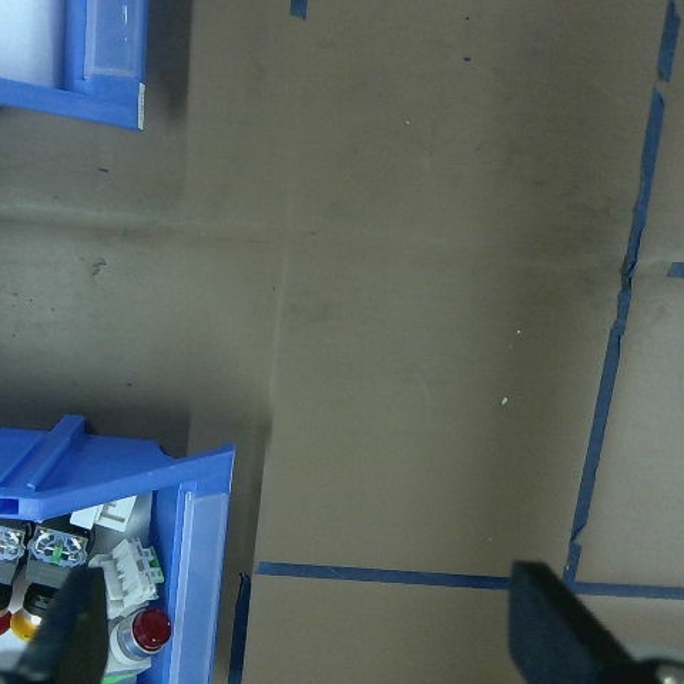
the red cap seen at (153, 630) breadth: 2 cm
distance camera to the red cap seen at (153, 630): 40 cm
